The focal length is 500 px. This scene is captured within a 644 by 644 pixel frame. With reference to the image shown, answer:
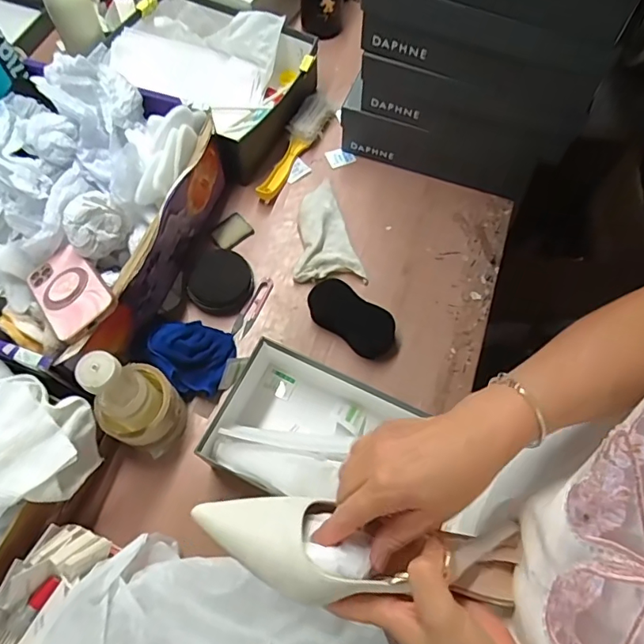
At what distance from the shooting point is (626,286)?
1180mm

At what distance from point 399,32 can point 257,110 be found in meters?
0.301

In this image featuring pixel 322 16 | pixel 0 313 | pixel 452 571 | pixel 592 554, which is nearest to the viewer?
pixel 592 554

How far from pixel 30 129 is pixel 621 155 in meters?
1.235

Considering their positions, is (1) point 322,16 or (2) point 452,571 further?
(1) point 322,16

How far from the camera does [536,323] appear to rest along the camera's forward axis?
127.9 cm

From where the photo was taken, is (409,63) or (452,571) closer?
(452,571)

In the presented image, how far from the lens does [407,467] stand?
1.083 ft

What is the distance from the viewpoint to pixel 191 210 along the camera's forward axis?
0.703m

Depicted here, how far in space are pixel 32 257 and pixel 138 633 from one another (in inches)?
17.20

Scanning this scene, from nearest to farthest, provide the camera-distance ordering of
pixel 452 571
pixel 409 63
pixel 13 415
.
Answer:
1. pixel 452 571
2. pixel 13 415
3. pixel 409 63

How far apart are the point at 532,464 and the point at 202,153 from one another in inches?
21.10

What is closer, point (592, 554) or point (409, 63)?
point (592, 554)

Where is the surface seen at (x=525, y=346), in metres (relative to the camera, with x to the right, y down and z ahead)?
(0.558, 0.068, 1.374)

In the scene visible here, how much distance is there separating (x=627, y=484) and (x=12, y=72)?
33.32 inches

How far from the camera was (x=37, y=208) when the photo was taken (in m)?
0.592

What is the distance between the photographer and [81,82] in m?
0.616

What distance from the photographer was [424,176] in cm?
80.1

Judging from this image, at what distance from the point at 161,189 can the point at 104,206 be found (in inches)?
2.66

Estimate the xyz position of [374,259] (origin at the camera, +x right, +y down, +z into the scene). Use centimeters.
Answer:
(7.8, -9.2, 74.5)

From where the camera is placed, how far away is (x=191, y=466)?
626mm

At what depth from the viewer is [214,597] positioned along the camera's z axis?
501 millimetres

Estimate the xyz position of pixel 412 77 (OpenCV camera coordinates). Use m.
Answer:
(0.121, -0.326, 0.668)
